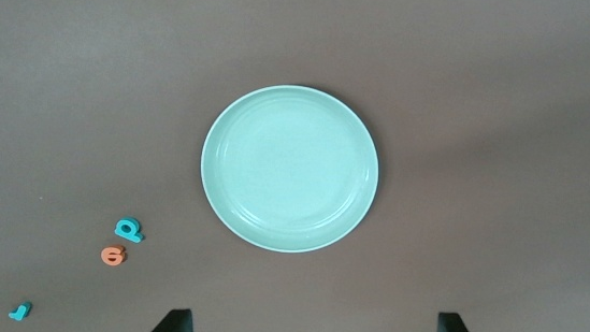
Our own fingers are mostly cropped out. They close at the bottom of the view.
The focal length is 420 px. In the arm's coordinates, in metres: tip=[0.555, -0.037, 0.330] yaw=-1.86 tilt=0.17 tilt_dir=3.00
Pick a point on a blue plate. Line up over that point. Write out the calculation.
Blue plate: pixel (290, 157)
Spot straight below the gripper: (326, 142)
Error right in the picture ~ -0.042 m
Error up in the picture ~ -0.018 m
Picture right, in the arm's axes = (cos(yaw), sin(yaw)) = (cos(-1.86), sin(-1.86)) = (-0.285, -0.958)
Picture up, in the arm's axes = (-sin(yaw), cos(yaw)) = (0.958, -0.285)
Move = error right * picture right + error up * picture up = -0.042 * (-0.285, -0.958) + (-0.018) * (0.958, -0.285) = (-0.005, 0.045) m
New position = tip + move = (0.555, -0.037) + (-0.005, 0.045) = (0.550, 0.008) m
Length of the move = sqrt((-0.005)**2 + 0.045**2) = 0.045 m
Already lined up (within 0.02 m)? 0.045 >= 0.02, so no
